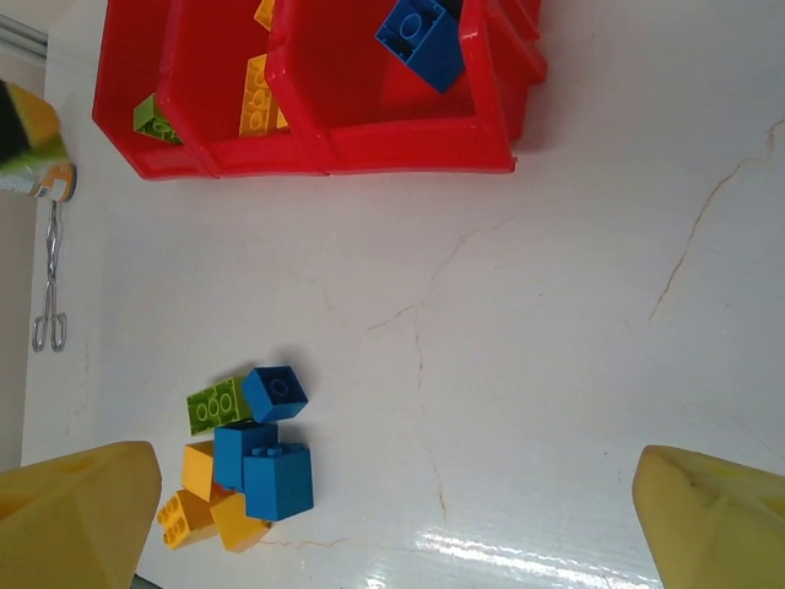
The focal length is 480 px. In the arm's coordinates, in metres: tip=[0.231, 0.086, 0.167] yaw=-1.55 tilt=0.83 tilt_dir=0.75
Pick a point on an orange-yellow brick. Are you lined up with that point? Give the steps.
Orange-yellow brick: at (241, 530)
Where the gripper would land, going straight down: (598, 401)
Gap right in the image ≈ -0.232 m
Gap up in the image ≈ -0.101 m
Image right, in the arm's axes = (cos(yaw), sin(yaw)) = (cos(-1.55), sin(-1.55)) = (0.021, -1.000)
Image up, in the arm's axes = (-sin(yaw), cos(yaw)) = (1.000, 0.021)
Move = gap right × image right + gap up × image up = -0.232 × (0.021, -1.000) + (-0.101) × (1.000, 0.021) = (-0.106, 0.230) m
New position = tip + move = (0.231, 0.086) + (-0.106, 0.230) = (0.125, 0.316) m
Length of the move = √((-0.106)² + 0.230²) = 0.253 m
Lined up (within 0.02 m)? 0.253 ≥ 0.02, so no
